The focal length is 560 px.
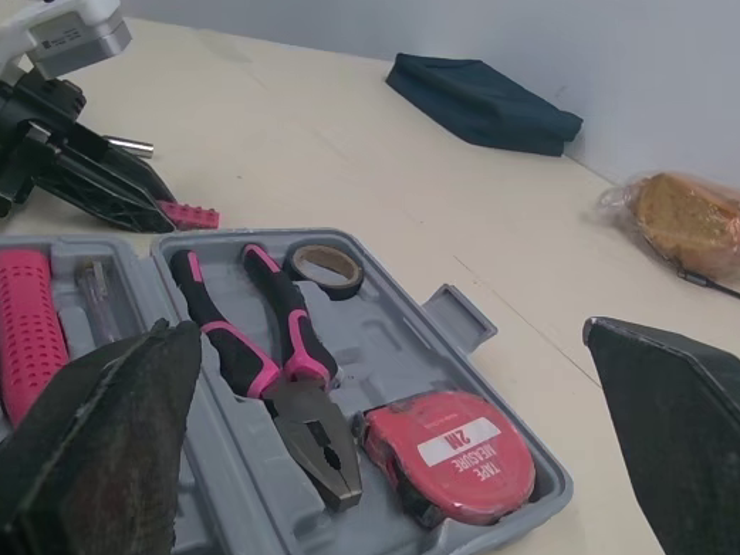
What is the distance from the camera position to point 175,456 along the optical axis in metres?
0.084

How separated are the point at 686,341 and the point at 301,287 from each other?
0.733 ft

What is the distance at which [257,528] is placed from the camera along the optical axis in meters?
0.173

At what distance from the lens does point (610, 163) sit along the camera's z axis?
0.763 m

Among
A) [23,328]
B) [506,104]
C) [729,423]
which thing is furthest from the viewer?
[506,104]

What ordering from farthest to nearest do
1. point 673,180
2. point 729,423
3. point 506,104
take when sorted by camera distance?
1. point 506,104
2. point 673,180
3. point 729,423

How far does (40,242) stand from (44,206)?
70 millimetres

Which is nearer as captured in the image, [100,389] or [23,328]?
[100,389]

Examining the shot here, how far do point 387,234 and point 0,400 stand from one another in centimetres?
27.5

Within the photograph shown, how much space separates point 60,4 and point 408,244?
25.5cm

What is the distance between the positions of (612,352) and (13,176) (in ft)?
0.958

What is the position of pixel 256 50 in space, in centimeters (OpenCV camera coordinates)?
(-15.4, -30.8, 75.2)

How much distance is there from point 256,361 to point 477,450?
9.7cm

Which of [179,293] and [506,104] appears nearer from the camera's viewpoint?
[179,293]

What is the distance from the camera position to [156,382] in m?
0.078

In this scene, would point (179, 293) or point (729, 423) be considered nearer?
point (729, 423)

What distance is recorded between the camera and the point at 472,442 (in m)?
0.226

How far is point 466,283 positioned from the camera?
39.2 centimetres

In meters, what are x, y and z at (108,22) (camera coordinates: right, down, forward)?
(-0.127, -0.125, 0.268)

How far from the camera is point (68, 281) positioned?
0.825 feet

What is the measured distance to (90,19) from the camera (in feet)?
0.852

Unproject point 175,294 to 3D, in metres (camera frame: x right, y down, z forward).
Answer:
(-0.088, 0.008, 0.250)

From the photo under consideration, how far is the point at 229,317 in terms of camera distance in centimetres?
26.4
